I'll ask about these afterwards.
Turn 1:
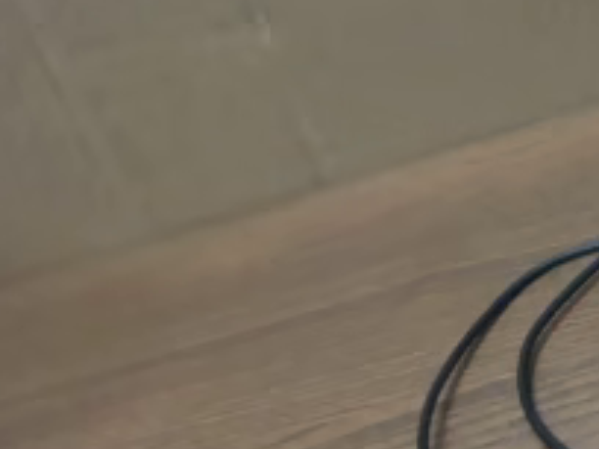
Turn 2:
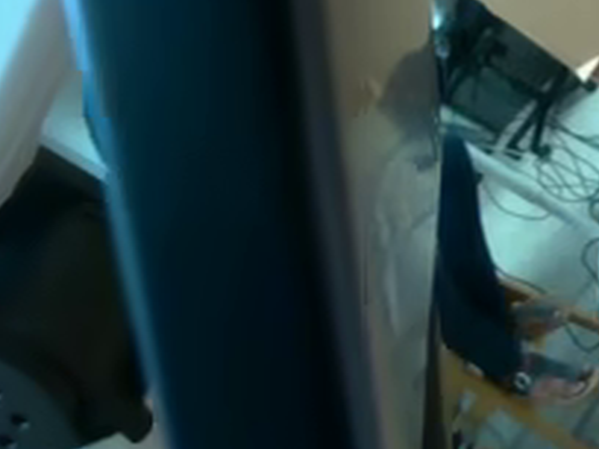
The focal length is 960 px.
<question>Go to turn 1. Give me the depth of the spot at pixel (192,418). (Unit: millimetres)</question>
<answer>499</answer>
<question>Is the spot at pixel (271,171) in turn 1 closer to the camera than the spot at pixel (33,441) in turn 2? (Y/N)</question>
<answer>N</answer>
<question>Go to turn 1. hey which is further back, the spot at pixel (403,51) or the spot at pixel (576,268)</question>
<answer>spot at pixel (403,51)</answer>
